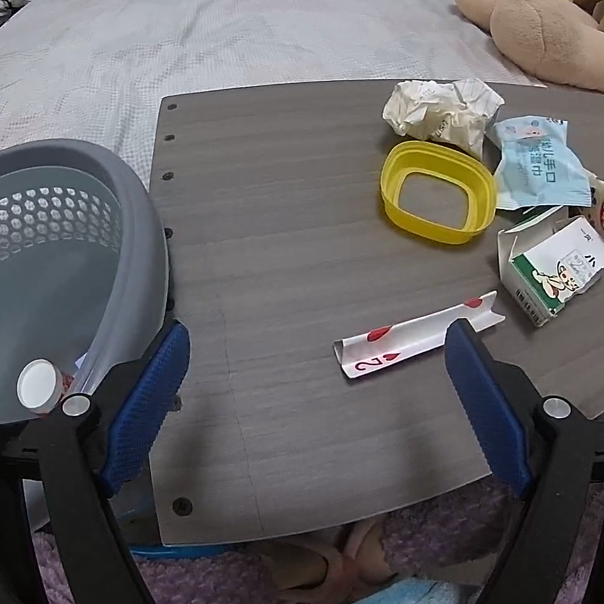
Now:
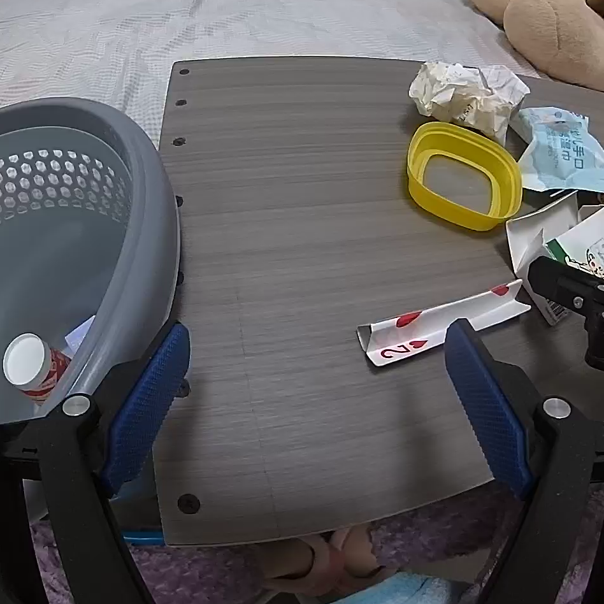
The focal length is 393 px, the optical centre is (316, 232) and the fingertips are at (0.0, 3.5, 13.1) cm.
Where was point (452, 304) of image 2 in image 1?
[425, 317]
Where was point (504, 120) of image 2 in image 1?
[479, 133]
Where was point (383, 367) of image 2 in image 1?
[356, 379]
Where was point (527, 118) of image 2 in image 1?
[500, 132]
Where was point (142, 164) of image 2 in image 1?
[131, 202]
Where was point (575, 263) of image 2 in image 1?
[543, 276]
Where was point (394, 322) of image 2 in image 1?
[365, 337]
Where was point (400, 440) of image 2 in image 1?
[374, 447]
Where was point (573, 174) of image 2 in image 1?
[544, 189]
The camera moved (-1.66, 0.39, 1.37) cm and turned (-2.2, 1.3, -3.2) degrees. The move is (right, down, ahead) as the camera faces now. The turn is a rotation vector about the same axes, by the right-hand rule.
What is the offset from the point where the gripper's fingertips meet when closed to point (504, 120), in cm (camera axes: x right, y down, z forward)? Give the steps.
Same point in image 1: (479, 133)
Lens distortion: too large to triangulate
Estimated depth ≈ 23.7 cm
Right of the camera ≈ 12.7 cm
Down from the camera ≈ -7.6 cm
From the fingertips = (right, down, depth) − fingertips = (12.7, -7.6, 23.7) − (0.0, 3.5, 13.1) = (12.7, -11.1, 10.6) cm
Between the fingers? no
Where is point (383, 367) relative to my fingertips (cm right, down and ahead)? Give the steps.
Same point in image 1: (356, 379)
Lens distortion: small
Corrected for the turn = (356, 379) rotated by (2.2, -1.3, 3.2) degrees = (339, 364)
Parallax in x = 339 − 383 = -44 px
Pixels from centre = 339 − 316 = 23 px
Depth = (focal length × move right − pixels from centre × move ahead) / parallax = (393 × (-1.66) − 23 × 1.37) / (-44) = (-652.38 − 31.51) / (-44) = -683.89 / (-44) = 15.5 cm
Right of the camera ≈ 2.8 cm
Down from the camera ≈ 5.6 cm
From the fingertips = (right, down, depth) − fingertips = (2.8, 5.6, 15.5) − (0.0, 3.5, 13.1) = (2.8, 2.1, 2.4) cm
Between the fingers? no
